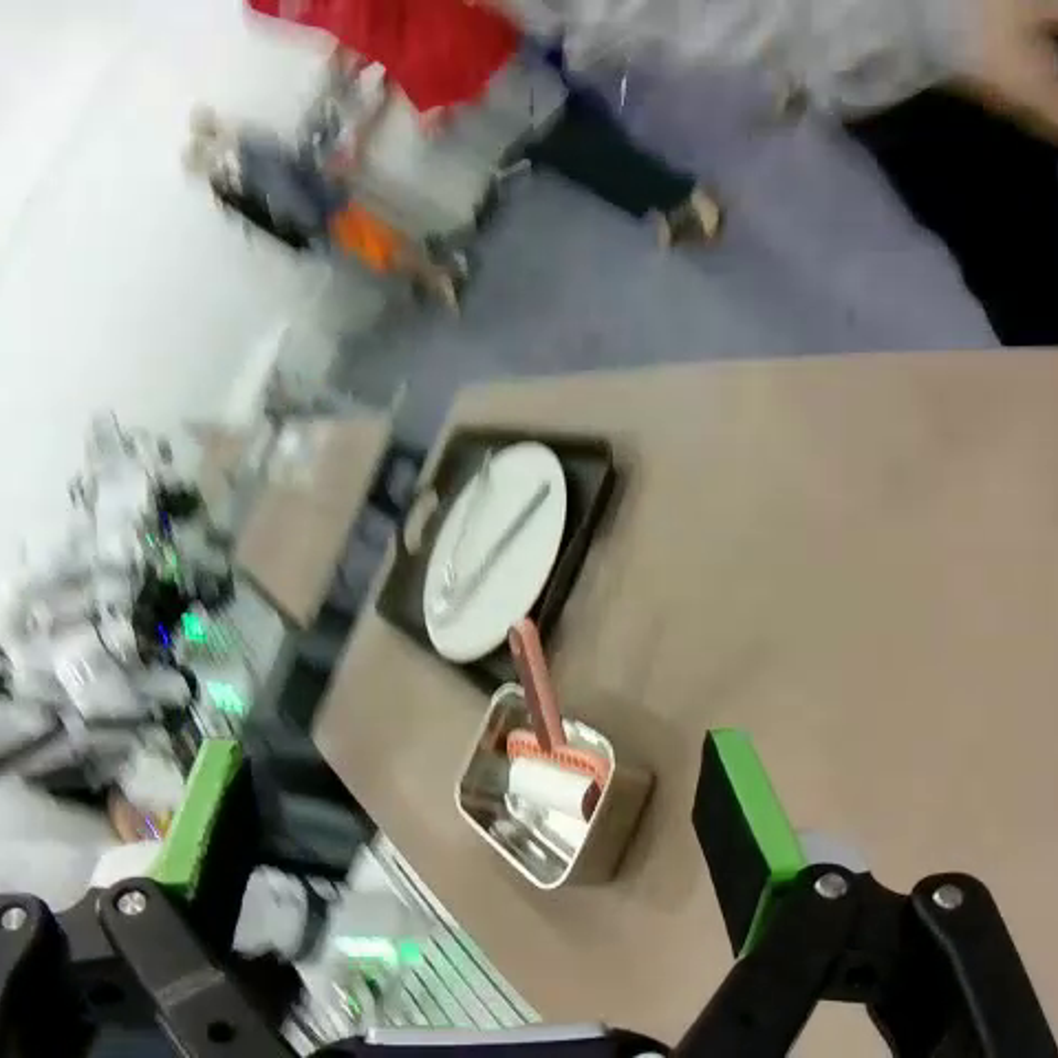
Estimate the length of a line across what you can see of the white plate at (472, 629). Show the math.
Actual size ≈ 25.5 cm
Edges: (443, 654), (546, 449)
Apparent size = √((546 − 443)² + (654 − 449)²) = 229 px
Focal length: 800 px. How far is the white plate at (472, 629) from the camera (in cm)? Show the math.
Distance from the camera = focal length × actual size / apparent size = 800 × 25.5 / 229 = 89.1 cm
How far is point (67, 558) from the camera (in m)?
1.94
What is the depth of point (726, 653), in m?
0.58
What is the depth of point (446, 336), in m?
3.77
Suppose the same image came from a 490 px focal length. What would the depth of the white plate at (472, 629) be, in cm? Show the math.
Distance from the camera = focal length × actual size / apparent size = 490 × 25.5 / 229 = 54.6 cm
